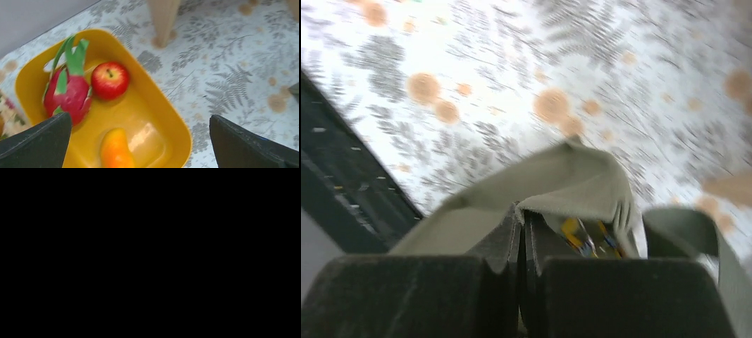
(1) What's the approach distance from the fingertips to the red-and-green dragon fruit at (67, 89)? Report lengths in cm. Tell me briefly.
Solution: Close to 19.5cm.
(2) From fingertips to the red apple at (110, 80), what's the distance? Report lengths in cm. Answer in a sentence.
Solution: Distance is 32.8cm.
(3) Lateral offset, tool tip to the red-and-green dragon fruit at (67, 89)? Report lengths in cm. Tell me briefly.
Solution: Best guess: 13.3cm to the left.
